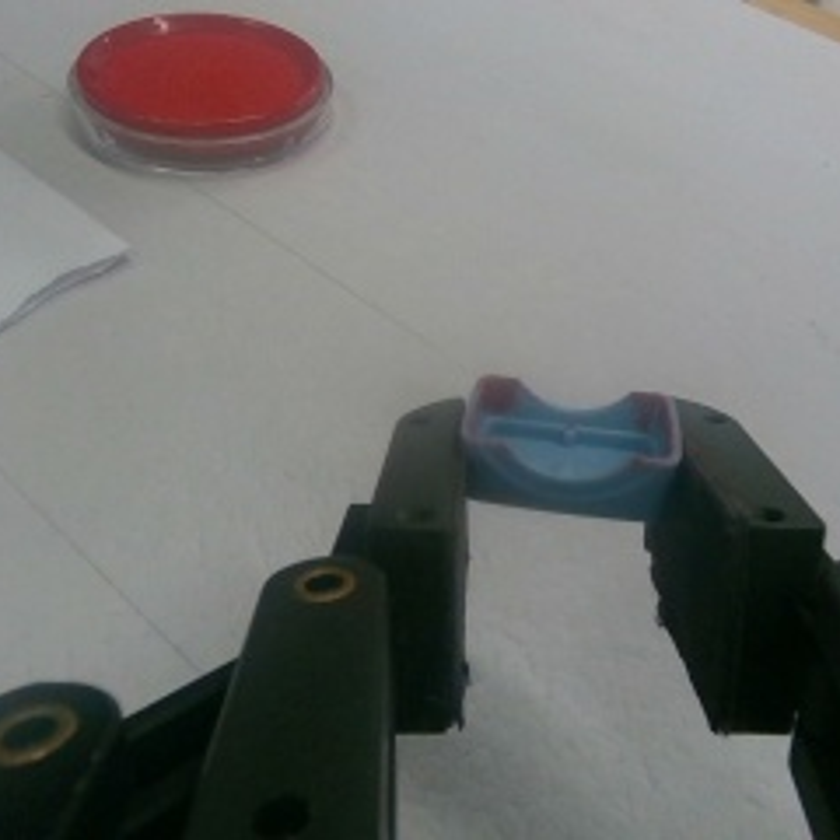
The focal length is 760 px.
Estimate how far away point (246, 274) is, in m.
0.204
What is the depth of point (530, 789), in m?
0.130
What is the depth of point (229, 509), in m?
0.157
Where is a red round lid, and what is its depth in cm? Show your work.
Location: (180, 75)
Edges: (75, 77), (327, 77)
Apparent size = 327 - 75 = 252 px
Real size ~ 7.5 cm
Depth = focal length * real size / apparent size = 760 * 7.5 / 252 = 22.6 cm
